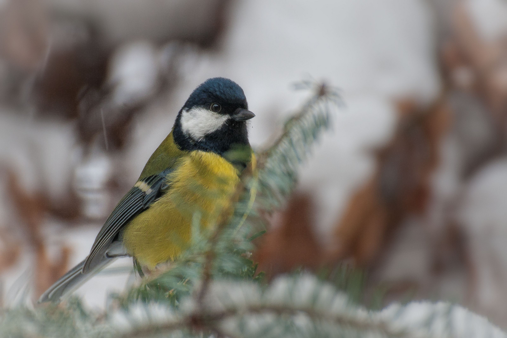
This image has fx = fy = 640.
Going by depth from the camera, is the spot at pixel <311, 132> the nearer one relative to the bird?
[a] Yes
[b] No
a
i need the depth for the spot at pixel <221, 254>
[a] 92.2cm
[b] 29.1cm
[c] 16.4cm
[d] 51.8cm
c
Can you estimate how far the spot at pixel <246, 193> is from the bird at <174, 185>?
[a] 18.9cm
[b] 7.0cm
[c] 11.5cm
c
